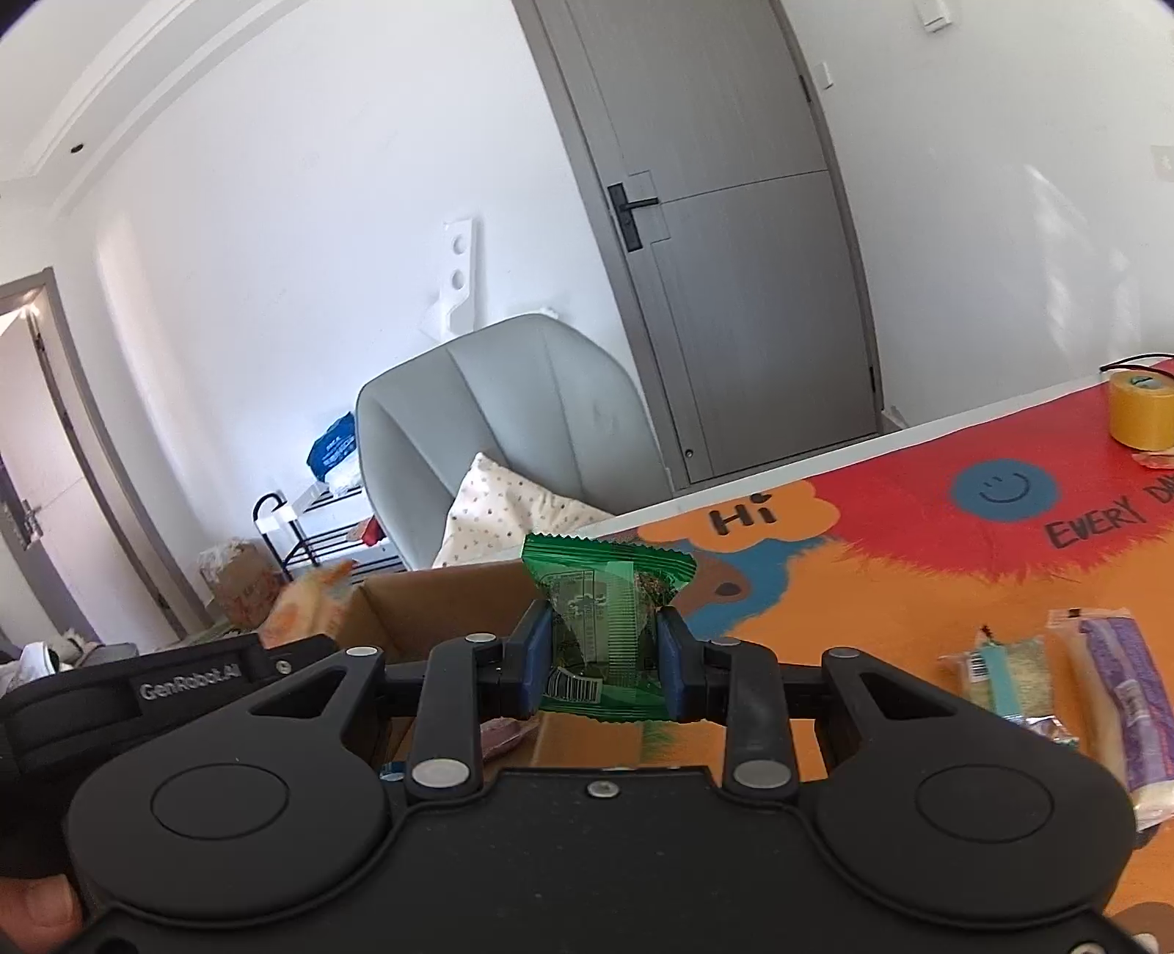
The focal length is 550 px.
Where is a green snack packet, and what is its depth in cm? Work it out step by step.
Location: (605, 591)
Edges: (592, 717), (610, 543)
Apparent span = √((610 − 592)² + (717 − 543)²) = 175 px
True span ≈ 4.0 cm
Distance = focal length × true span / apparent span = 550 × 4.0 / 175 = 12.6 cm
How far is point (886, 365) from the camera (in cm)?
176.2
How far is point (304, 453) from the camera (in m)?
2.045
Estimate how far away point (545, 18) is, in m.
1.341
